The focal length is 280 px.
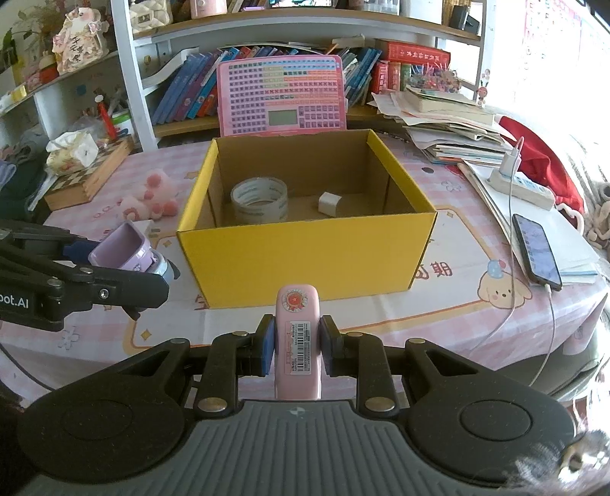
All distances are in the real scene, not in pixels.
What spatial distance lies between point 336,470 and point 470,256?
0.41 meters

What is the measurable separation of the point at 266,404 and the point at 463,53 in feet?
3.91

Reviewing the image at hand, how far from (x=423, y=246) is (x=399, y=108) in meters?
0.46

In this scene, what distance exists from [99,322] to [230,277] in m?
0.20

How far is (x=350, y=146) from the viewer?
0.41 m

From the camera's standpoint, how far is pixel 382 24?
0.58 metres

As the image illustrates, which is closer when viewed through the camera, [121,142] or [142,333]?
[142,333]

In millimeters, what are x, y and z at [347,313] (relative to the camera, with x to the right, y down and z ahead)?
(58, 65, 309)

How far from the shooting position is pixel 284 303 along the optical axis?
134 millimetres

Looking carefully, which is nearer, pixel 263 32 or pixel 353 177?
pixel 353 177

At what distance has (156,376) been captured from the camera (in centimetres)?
6.4

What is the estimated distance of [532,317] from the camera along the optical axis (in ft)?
0.91

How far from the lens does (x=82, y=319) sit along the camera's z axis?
300 mm

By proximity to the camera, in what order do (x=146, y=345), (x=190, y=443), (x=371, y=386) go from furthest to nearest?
(x=146, y=345) → (x=371, y=386) → (x=190, y=443)

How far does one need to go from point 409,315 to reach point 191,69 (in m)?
0.76

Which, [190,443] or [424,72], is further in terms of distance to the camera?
[424,72]

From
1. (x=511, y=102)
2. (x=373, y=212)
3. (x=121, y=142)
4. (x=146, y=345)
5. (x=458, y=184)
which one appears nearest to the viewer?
(x=146, y=345)

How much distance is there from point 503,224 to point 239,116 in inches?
24.46

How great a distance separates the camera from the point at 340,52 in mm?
616

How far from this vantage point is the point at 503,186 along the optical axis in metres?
0.46

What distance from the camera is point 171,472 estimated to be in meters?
0.04

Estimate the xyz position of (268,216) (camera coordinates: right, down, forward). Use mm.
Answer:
(-37, -51, 389)

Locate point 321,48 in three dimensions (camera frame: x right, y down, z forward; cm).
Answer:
(7.0, -55.7, 62.3)
